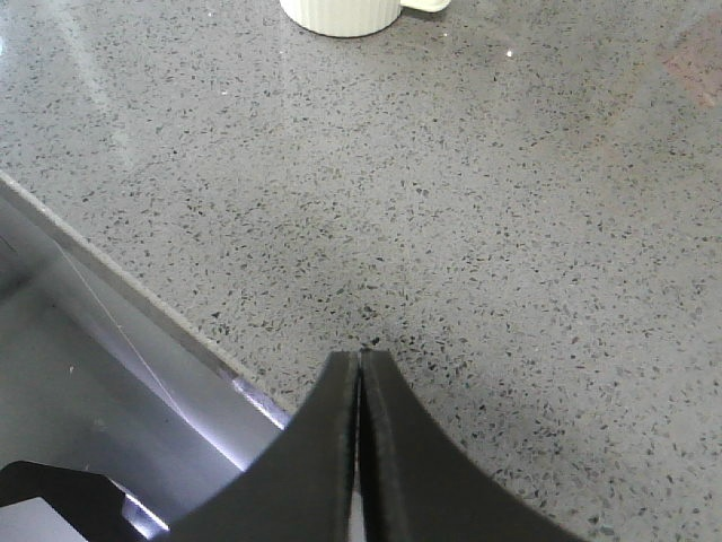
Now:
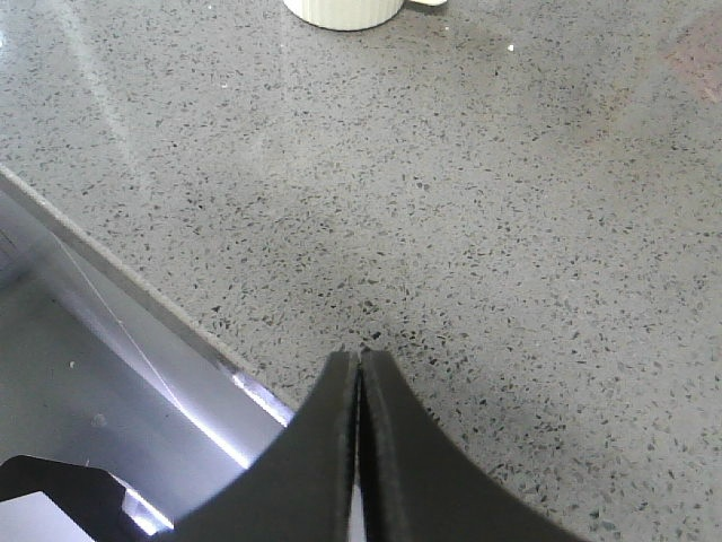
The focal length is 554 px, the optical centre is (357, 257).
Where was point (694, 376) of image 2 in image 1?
[693, 381]
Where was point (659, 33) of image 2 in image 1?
[657, 38]
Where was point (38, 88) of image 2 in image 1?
[39, 96]
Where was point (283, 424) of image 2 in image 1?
[282, 428]
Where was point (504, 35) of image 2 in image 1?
[503, 41]
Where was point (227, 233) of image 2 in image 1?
[227, 239]
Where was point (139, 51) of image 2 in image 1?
[139, 58]
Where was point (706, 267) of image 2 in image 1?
[705, 271]
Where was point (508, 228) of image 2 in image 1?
[507, 233]
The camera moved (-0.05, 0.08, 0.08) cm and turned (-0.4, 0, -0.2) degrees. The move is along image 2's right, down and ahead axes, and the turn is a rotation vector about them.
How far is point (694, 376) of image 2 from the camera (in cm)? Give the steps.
Same point in image 1: (693, 381)
Lens distortion: small
Corrected for the turn = (693, 381) rotated by (0.4, 0, 0.2) degrees = (692, 378)
Disparity in x = 692 - 694 = -2 px, too small to triangulate
Estimated depth ≈ 22.1 cm
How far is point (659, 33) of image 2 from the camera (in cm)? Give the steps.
Same point in image 1: (657, 38)
Lens distortion: small
Corrected for the turn = (657, 38) rotated by (0.4, 0, 0.2) degrees = (659, 35)
Disparity in y = 35 - 33 = 2 px, too small to triangulate
Estimated depth ≈ 33.4 cm
